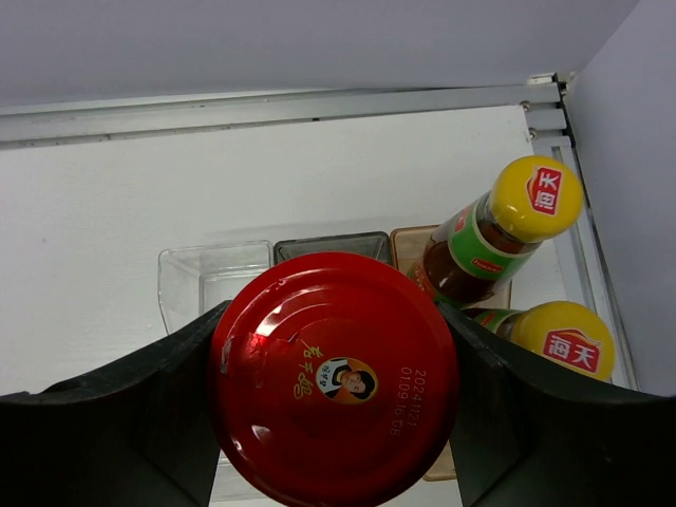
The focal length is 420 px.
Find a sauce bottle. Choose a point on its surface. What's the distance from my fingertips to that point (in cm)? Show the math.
Where the fingertips would meet: pixel (334, 310), depth ≈ 14.9 cm
Sauce bottle: pixel (472, 254), depth ≈ 19.9 cm
Ahead = object depth − fingertip depth = 19.9 − 14.9 = 5.0 cm
Right of the fingertips ≈ 6.6 cm
Down from the fingertips ≈ -2.0 cm
Total distance = √(ahead² + right² + down²) = √(5.0² + 6.6² + (-2.0)²) = 8.5 cm
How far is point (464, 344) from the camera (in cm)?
11.0
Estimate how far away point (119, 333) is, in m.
0.336
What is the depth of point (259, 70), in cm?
37.1
